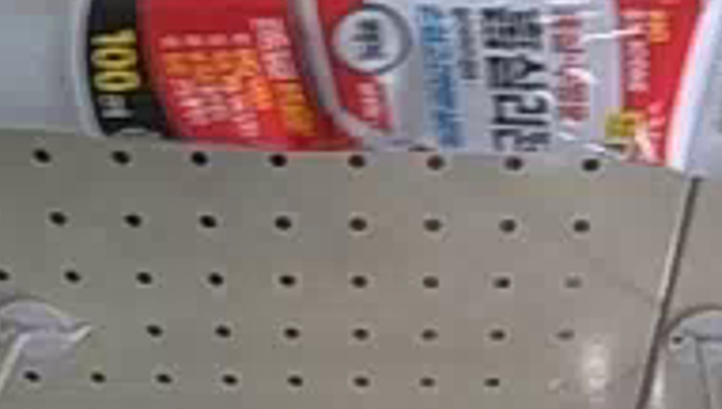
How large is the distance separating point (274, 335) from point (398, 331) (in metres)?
0.053

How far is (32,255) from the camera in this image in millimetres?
340

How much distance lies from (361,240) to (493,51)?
16.7cm

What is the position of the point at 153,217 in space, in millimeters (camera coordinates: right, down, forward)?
(-79, 4, 325)

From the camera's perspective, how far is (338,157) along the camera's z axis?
0.304 meters

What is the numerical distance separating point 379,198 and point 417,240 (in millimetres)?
25

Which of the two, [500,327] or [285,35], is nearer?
[285,35]

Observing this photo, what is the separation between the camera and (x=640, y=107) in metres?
0.175

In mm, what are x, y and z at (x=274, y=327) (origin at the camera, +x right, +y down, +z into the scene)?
(-36, 51, 357)

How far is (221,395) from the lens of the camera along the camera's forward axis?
383mm

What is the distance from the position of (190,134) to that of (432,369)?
21.3 cm

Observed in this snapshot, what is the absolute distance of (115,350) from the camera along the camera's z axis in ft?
1.212

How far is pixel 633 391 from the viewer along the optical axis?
37.0 centimetres

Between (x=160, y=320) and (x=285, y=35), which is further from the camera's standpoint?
(x=160, y=320)

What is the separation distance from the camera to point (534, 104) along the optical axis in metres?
0.175

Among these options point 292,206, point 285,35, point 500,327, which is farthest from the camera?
point 500,327

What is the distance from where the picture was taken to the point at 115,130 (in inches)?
7.19

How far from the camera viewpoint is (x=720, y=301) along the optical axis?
13.24 inches

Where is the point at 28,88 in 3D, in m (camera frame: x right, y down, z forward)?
(-0.070, -0.025, 0.177)

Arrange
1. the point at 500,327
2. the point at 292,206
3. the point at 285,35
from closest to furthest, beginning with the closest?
the point at 285,35 → the point at 292,206 → the point at 500,327

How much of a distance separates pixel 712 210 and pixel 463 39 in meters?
0.184

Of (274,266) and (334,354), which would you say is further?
(334,354)

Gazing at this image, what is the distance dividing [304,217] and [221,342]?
0.077m
